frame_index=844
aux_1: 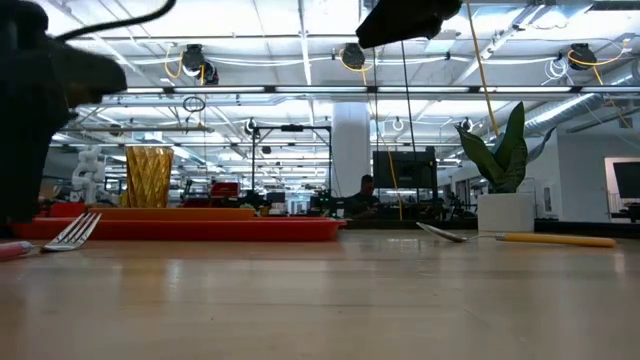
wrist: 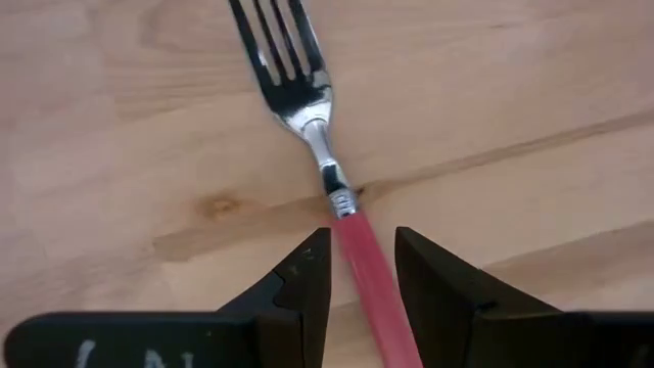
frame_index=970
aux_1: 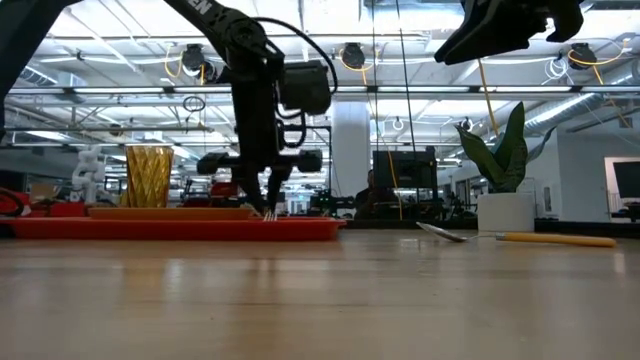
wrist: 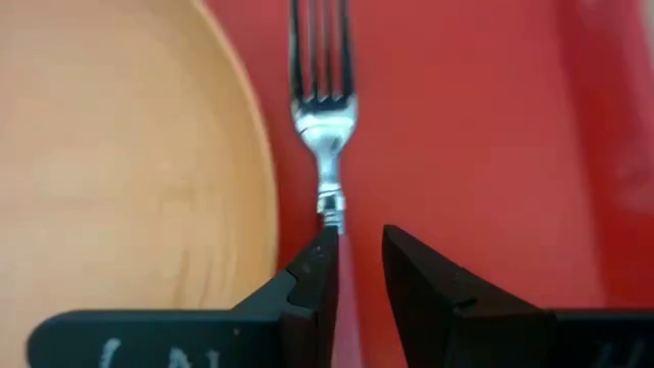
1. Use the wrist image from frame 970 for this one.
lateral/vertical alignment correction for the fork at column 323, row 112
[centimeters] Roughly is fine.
left: 1, up: 4
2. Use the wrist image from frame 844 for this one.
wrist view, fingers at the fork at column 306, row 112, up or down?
up
